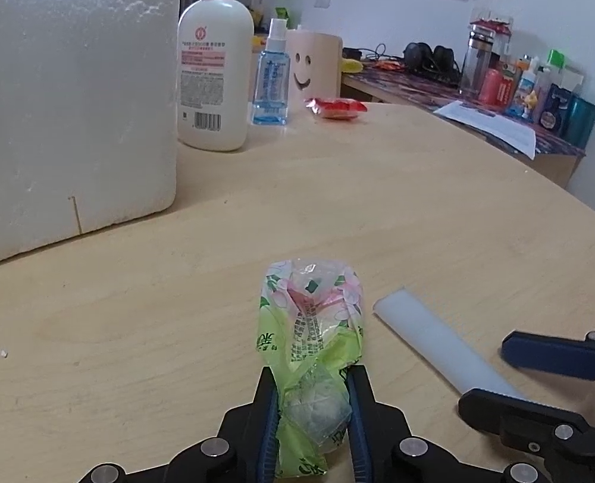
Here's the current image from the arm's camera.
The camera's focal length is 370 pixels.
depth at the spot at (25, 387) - 11.6 cm.
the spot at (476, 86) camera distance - 95.3 cm.
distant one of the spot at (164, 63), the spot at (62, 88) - The spot at (164, 63).
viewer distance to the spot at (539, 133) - 73.4 cm.
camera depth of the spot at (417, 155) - 39.4 cm.
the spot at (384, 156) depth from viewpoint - 37.3 cm.
